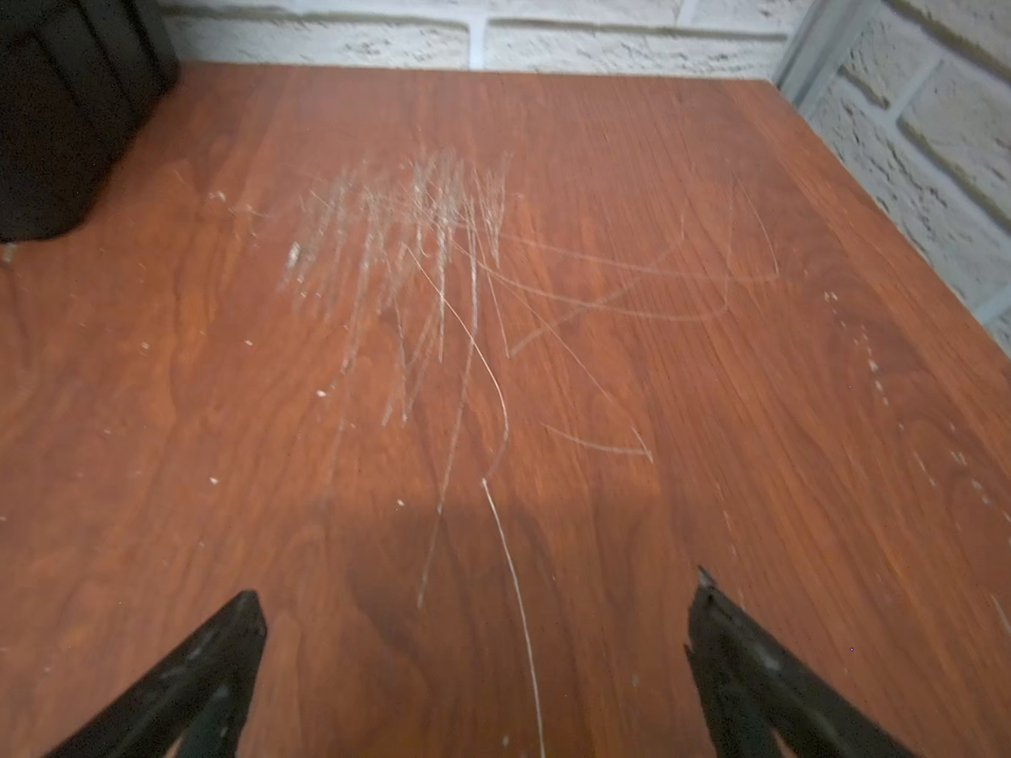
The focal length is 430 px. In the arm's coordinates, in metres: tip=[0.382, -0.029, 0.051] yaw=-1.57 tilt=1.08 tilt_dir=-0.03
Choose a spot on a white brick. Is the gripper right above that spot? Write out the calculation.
White brick: pixel (961, 248)
Spot straight below the gripper: (481, 636)
Gap right in the picture ~ 0.297 m
Gap up in the picture ~ 0.201 m
Picture right, in the arm's axes = (cos(yaw), sin(yaw)) = (cos(-1.57), sin(-1.57)) = (0.001, -1.000)
Picture up, in the arm's axes = (-sin(yaw), cos(yaw)) = (1.000, 0.001)
Move = gap right * picture right + gap up * picture up = 0.297 * (0.001, -1.000) + 0.201 * (1.000, 0.001) = (0.201, -0.297) m
New position = tip + move = (0.382, -0.029) + (0.201, -0.297) = (0.583, -0.326) m
Distance to move = sqrt(0.201**2 + (-0.297)**2) = 0.359 m
Lined up (within 0.02 m)? 0.359 >= 0.02, so no
